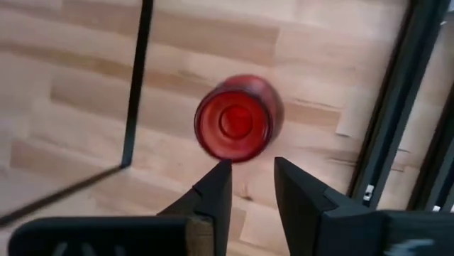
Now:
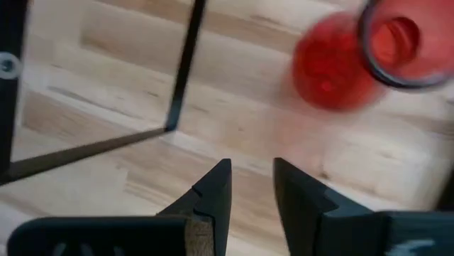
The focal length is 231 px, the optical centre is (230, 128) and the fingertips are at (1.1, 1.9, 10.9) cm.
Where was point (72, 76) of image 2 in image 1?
[47, 126]
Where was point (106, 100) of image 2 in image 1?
[74, 144]
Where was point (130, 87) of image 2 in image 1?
[92, 133]
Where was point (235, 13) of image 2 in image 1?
[167, 71]
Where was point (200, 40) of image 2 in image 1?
[142, 94]
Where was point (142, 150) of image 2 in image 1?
[106, 183]
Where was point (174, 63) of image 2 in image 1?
[124, 112]
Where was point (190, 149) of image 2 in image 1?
[143, 181]
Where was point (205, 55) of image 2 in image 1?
[146, 105]
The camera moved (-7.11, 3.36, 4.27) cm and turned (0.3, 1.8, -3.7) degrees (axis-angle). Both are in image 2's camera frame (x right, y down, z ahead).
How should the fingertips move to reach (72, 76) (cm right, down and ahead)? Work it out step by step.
Match in image 1: (47, 126)
Lens distortion: small
Corrected for the turn = (47, 126) rotated by (-0.3, -1.8, 3.7) degrees = (35, 115)
Shift in y = 115 - 76 = 39 px
Pixels from centre = 115 - 128 = -13 px
Depth = (focal length * move down - pixels from centre * move ahead) / shift = (231 * 3.36 - (-13) * 4.27) / 39 = (776.16 - (-55.51)) / 39 = 831.67 / 39 = 21.3 cm
Right of the camera ~ -14.8 cm
Down from the camera ~ -4.8 cm
Offset = (right, down, depth) - fingertips = (-14.8, -4.8, 21.3) - (1.1, 1.9, 10.9) = (-15.9, -6.7, 10.4) cm
Would the fingertips close on that exact spot? no
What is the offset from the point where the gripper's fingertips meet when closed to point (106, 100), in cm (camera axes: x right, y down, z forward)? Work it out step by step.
Match in image 1: (74, 144)
Lens distortion: small
Corrected for the turn = (74, 144) rotated by (-0.3, -1.8, 3.7) degrees = (62, 135)
Shift in x = 62 - 106 = -44 px
Pixels from centre = 62 - 230 = -168 px
Depth = (focal length * move right - pixels from centre * move ahead) / shift = (231 * (-7.11) - (-168) * 4.27) / (-44) = (-1642.41 - (-717.36)) / (-44) = -925.05 / (-44) = 21.0 cm
Right of the camera = (x - centre x) * depth / focal length = (106 - 230) * 21.0 / 231 = -11.3 cm
Down from the camera = (y - centre y) * depth / focal length = (100 - 128) * 21.0 / 231 = -2.5 cm
Offset = (right, down, depth) - fingertips = (-11.3, -2.5, 21.0) - (1.1, 1.9, 10.9) = (-12.4, -4.4, 10.1) cm
Would the fingertips close on that exact spot? no
